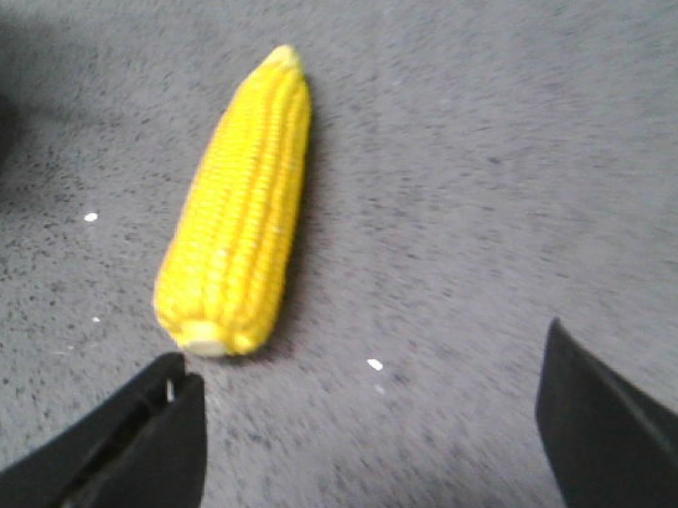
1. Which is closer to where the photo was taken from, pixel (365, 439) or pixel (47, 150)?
pixel (365, 439)
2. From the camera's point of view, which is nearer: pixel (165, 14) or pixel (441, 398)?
pixel (441, 398)
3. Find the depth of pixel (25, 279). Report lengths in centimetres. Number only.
29.7
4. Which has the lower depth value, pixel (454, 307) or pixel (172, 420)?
pixel (172, 420)
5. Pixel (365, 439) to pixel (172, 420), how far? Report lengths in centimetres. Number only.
16.2
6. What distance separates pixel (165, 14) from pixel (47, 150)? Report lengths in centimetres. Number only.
13.2
